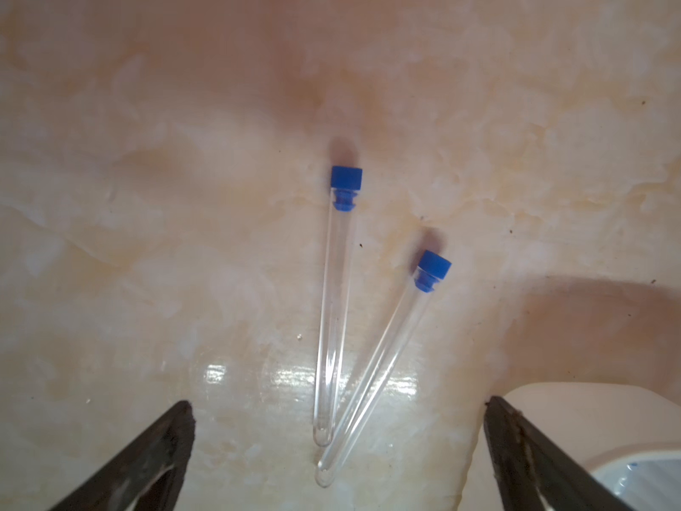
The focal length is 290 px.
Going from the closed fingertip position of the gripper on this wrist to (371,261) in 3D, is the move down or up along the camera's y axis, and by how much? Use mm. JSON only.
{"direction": "up", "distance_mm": 46}

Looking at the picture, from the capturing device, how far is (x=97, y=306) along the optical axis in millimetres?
152

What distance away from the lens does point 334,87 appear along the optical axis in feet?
0.458

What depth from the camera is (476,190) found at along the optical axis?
0.162 meters

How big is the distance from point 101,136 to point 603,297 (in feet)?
0.994

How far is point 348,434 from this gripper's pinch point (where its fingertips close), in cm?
11.7

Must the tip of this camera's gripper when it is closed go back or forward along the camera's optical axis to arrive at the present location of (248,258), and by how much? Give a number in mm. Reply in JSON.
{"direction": "forward", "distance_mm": 60}

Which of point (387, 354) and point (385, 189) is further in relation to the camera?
point (387, 354)

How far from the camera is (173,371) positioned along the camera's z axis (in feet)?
0.548

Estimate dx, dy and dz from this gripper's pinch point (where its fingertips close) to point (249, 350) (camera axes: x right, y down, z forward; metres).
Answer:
(-0.053, 0.004, 0.074)

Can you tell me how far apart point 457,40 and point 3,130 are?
0.717ft

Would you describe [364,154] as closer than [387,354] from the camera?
Yes

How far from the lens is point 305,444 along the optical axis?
7.56 inches

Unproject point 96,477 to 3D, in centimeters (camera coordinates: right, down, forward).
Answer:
(-5.6, 4.8, 6.5)

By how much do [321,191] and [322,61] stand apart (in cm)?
5.8

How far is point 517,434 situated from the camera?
0.081 m

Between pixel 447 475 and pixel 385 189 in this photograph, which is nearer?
pixel 385 189

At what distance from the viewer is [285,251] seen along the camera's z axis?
0.157m

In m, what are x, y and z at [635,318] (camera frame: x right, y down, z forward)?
(0.201, 0.040, 0.200)

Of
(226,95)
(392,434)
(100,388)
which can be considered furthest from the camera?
(392,434)

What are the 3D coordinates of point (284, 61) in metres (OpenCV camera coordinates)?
(-0.027, -0.087, 0.134)

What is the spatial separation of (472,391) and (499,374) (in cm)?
2.1

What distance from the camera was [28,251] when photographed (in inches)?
5.54

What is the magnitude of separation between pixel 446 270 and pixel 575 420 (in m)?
0.104

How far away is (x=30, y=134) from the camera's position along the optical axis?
0.420 ft

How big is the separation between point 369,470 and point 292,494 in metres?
0.056

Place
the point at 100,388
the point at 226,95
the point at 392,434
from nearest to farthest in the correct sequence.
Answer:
the point at 226,95, the point at 100,388, the point at 392,434
